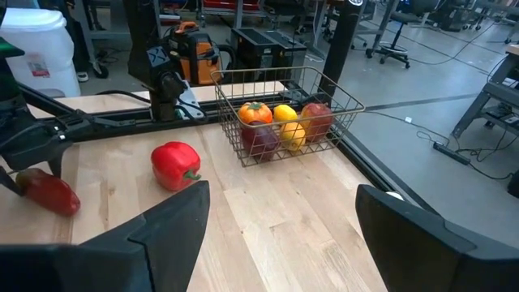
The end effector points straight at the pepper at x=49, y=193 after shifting 332 mm to the left and 148 mm down.
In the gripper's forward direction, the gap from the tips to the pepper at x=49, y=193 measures 247 mm.
